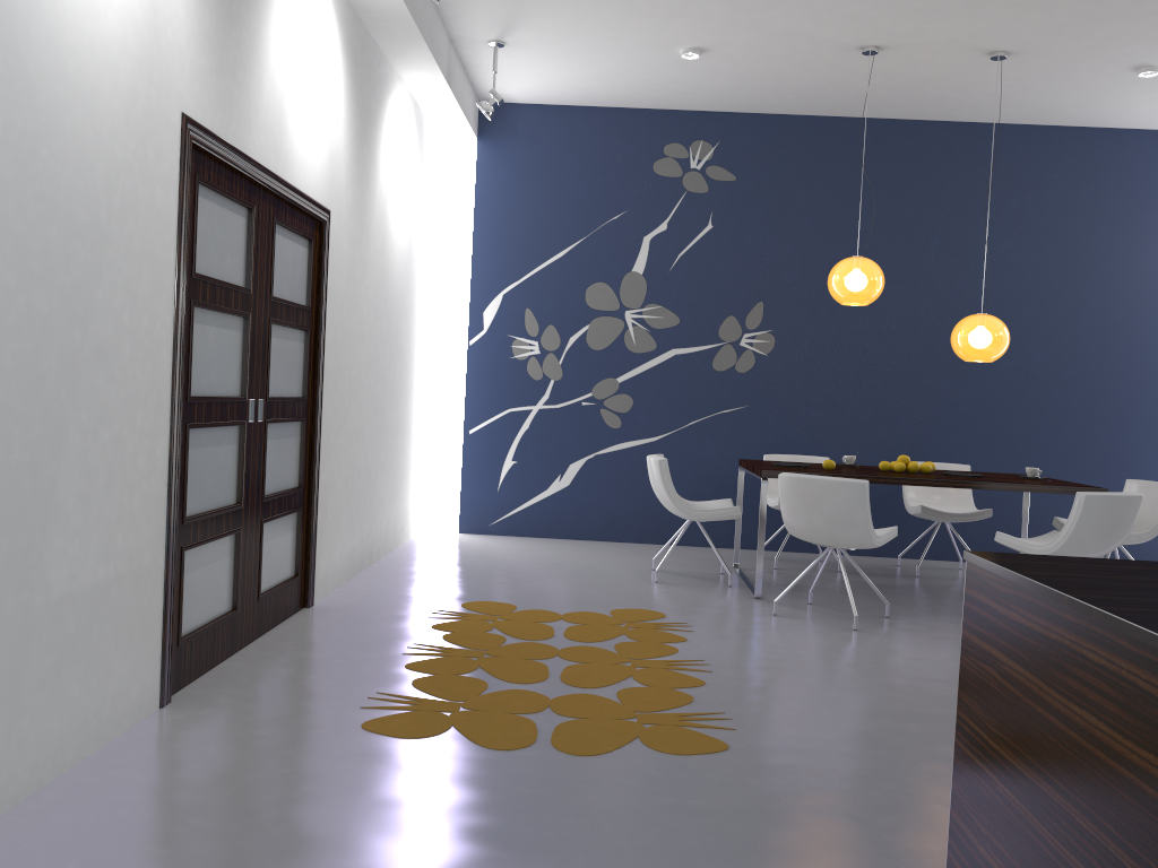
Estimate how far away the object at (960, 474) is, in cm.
645.7
